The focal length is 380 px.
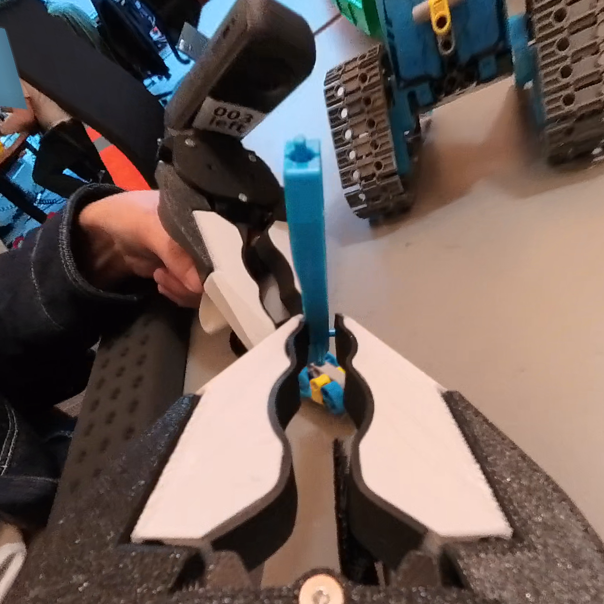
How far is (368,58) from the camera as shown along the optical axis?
0.24 meters

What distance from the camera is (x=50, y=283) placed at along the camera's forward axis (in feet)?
1.07

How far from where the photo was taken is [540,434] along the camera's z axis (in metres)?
0.14

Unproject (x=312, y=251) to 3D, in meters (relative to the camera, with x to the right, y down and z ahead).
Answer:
(0.003, -0.012, 0.097)

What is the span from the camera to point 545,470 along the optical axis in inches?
5.23

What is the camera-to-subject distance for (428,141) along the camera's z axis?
312 mm

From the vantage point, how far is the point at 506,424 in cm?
15.1

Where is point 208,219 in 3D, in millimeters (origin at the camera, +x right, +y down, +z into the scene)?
(-51, -45, 228)

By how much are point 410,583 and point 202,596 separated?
1.18 inches

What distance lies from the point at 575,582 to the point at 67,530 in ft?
0.27

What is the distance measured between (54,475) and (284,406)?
1.237 feet

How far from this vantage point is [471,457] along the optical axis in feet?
0.23

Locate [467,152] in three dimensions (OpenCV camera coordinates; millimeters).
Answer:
(119, -103, 280)

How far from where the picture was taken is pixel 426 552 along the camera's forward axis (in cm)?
5.6

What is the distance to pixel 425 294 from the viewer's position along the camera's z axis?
0.719ft
